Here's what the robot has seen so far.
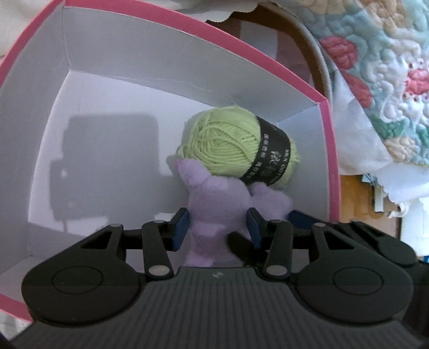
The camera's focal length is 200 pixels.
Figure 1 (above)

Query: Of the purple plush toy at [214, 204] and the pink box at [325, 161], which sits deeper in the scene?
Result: The pink box.
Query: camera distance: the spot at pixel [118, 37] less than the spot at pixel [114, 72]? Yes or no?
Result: Yes.
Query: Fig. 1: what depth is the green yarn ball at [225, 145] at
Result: 169 mm.
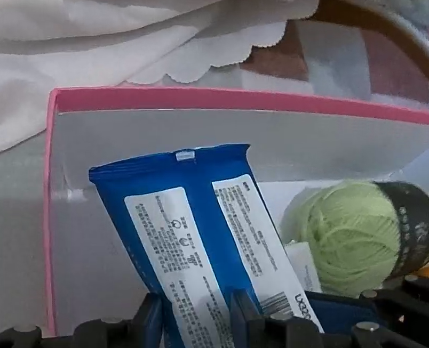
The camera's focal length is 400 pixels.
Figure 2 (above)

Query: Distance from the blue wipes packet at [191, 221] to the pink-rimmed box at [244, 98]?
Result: 79 mm.
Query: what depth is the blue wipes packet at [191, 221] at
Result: 159 mm.
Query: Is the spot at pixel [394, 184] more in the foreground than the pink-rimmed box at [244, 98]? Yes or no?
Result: No.
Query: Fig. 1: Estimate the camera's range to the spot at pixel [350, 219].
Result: 431 mm.
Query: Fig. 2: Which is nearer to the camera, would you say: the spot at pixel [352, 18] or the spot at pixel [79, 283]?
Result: The spot at pixel [79, 283].
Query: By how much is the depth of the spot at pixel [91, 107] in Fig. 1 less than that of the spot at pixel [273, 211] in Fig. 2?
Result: 128 mm.
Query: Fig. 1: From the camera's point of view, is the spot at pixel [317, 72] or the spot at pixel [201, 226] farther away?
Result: The spot at pixel [317, 72].
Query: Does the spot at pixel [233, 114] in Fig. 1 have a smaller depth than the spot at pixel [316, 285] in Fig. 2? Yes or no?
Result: Yes.
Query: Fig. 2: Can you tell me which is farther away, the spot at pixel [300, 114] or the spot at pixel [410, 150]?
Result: The spot at pixel [410, 150].
